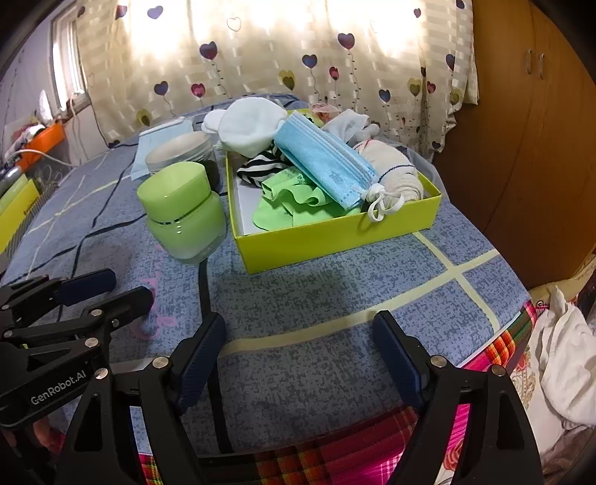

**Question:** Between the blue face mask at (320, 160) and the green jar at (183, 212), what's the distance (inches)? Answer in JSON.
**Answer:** {"answer_in": 3.8}

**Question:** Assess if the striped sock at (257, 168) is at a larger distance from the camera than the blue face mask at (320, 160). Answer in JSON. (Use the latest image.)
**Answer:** {"answer": true}

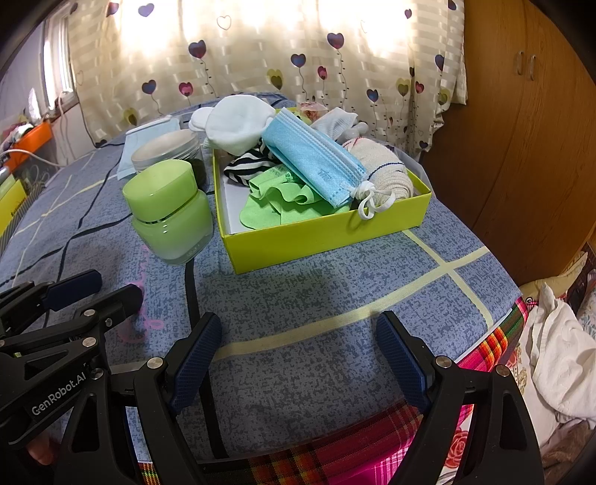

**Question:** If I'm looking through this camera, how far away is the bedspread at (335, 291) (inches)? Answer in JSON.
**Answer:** {"answer_in": 5.2}

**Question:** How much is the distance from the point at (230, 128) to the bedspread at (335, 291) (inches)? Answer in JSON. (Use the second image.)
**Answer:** {"answer_in": 6.0}

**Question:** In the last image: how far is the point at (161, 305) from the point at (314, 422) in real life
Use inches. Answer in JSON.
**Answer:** {"answer_in": 4.4}

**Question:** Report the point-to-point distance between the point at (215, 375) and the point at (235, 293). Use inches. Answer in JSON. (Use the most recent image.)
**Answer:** {"answer_in": 2.0}

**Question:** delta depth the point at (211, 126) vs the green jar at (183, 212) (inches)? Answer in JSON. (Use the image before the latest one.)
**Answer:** {"answer_in": 2.1}

